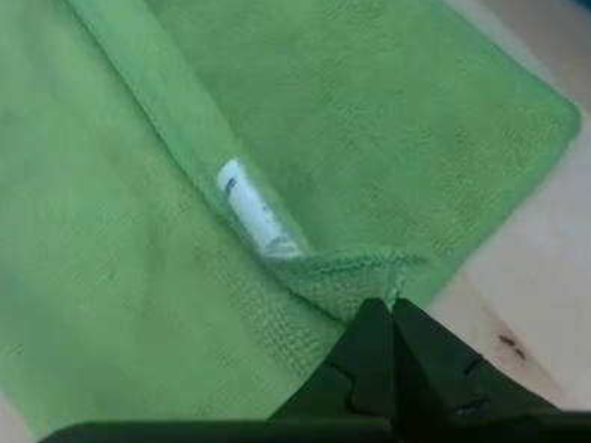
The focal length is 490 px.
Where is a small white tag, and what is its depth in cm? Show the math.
Location: (261, 222)
Endpoints: (223, 167), (284, 256)
Size in the image = sqrt((284 - 223)^2 + (256 - 167)^2) = 108 px
Real size: about 3.8 cm
Distance = focal length * real size / size in the image = 490 * 3.8 / 108 = 17.2 cm
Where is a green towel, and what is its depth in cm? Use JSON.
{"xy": [71, 83], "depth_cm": 18.6}
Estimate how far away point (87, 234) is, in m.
0.177
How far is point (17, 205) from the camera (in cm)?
18.0
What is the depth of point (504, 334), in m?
0.163
